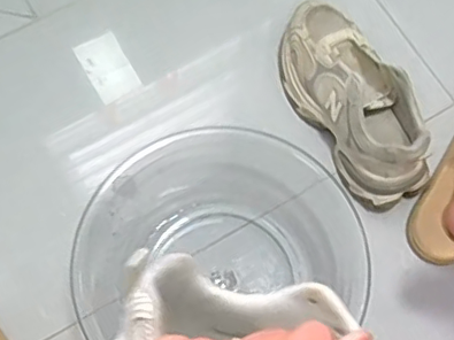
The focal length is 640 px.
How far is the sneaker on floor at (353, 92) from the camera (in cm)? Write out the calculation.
Endpoints: (294, 10), (418, 192)
True size ≈ 28.1 cm
Apparent size = √((418 − 294)² + (192 − 10)²) = 220 px
Distance from the camera = focal length × true size ÷ apparent size = 640 × 28.1 ÷ 220 = 81.7 cm
